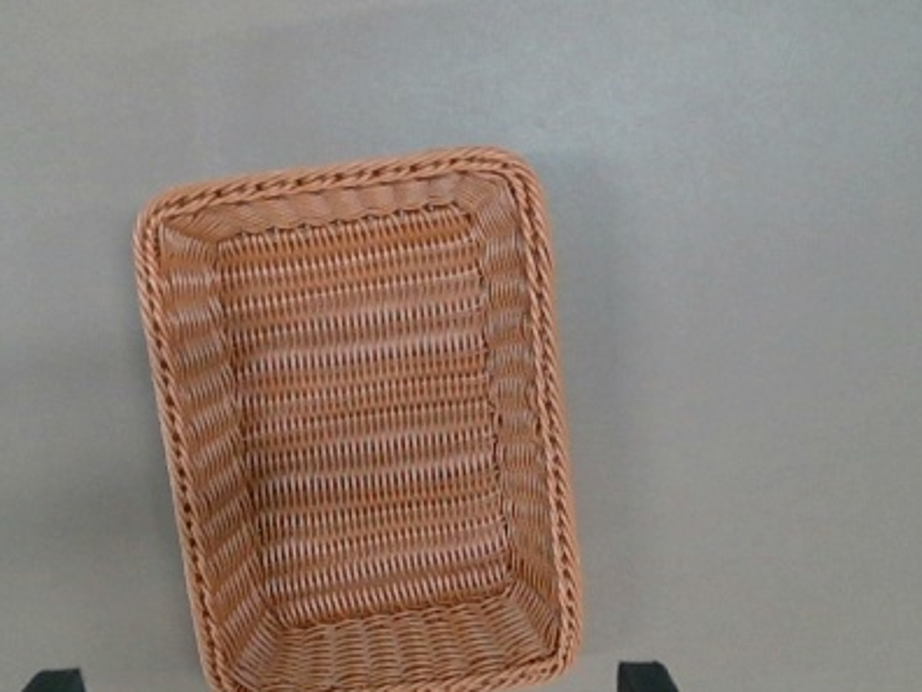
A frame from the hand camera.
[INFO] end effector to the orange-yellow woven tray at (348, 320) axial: 43.5cm
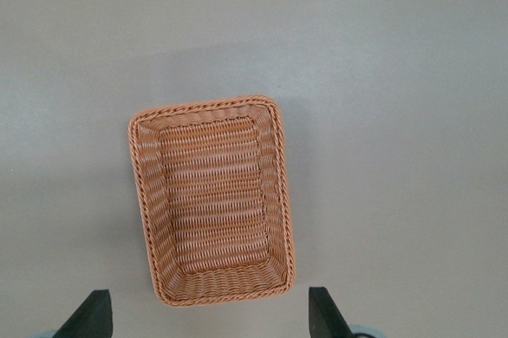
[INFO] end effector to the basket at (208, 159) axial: 43.5cm
